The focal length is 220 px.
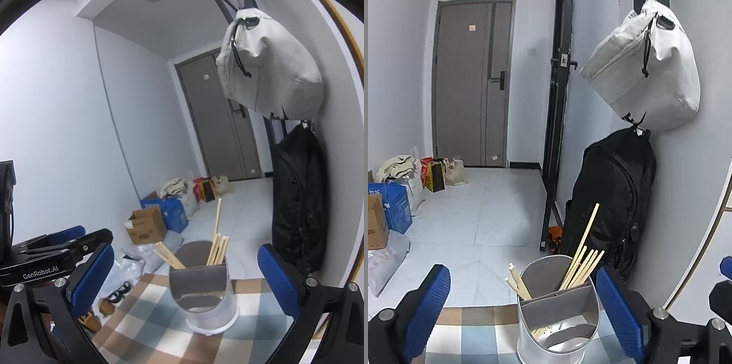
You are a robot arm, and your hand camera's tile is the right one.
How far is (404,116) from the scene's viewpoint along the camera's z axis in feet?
5.324

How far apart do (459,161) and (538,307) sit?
6.365ft

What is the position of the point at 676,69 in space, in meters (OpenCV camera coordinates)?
(0.226, -0.203, 0.309)

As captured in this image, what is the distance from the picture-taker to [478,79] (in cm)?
213.3

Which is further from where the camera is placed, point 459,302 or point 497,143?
point 497,143

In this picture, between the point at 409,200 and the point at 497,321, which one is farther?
the point at 409,200

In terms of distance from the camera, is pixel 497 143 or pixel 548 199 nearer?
pixel 548 199

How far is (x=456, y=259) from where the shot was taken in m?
1.046

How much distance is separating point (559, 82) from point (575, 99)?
1.199 ft

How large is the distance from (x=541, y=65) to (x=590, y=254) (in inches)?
91.48

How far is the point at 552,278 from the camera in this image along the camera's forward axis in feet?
0.974

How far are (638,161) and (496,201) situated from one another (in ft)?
4.674

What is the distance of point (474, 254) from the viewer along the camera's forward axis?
1107mm

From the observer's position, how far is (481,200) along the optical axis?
67.75 inches

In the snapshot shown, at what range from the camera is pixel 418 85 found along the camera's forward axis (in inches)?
72.85

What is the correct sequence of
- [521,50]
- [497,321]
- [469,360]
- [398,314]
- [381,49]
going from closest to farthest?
[398,314]
[469,360]
[497,321]
[381,49]
[521,50]

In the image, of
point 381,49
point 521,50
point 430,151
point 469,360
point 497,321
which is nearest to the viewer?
point 469,360

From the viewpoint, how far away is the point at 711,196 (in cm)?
32.9

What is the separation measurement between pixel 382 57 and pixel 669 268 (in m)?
1.917

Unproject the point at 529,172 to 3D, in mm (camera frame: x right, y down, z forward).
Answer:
(-235, -108, 2491)

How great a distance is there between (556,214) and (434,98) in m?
1.837

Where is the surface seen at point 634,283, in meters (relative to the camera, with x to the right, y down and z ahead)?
(0.244, 0.270, 0.545)

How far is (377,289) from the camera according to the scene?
2.226ft
